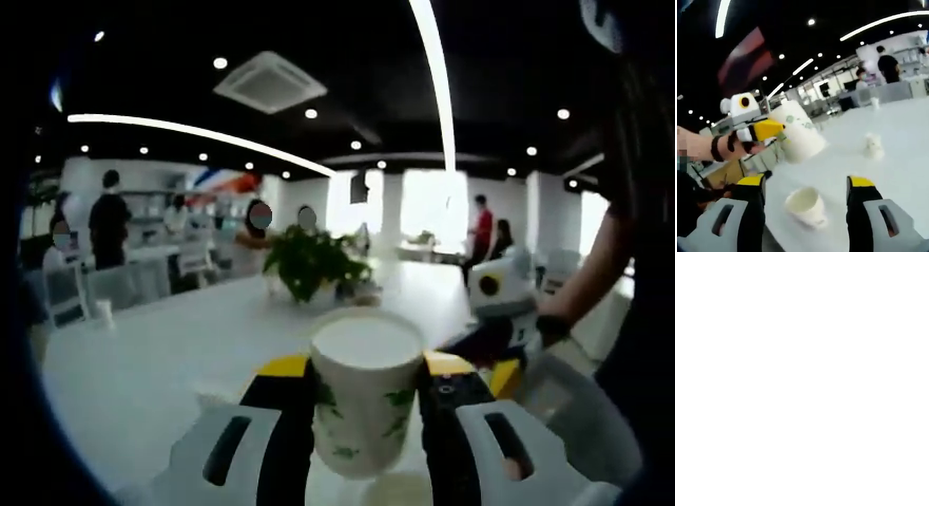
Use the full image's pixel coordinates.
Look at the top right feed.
Need depth of the spot at pixel <850, 100> from the camera. 4.042 m.
Between the spot at pixel <824, 179> and the spot at pixel <814, 210>, which is nearer the lens? The spot at pixel <814, 210>.
Estimate the extra distance from the camera to the spot at pixel <762, 56> compared with the spot at pixel <837, 169>. 0.135 m.
